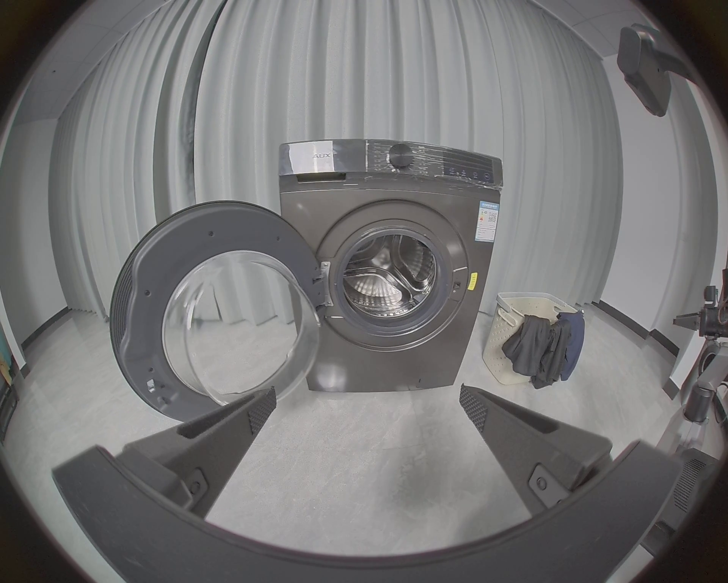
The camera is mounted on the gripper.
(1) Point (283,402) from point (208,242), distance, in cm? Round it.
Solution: 66 centimeters
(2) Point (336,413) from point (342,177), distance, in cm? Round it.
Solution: 75 centimeters
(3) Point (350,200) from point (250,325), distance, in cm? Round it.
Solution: 106 centimeters
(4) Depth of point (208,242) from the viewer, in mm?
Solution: 250 millimeters
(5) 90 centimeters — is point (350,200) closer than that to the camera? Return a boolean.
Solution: true
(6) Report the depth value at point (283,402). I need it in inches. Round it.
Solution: 26 inches
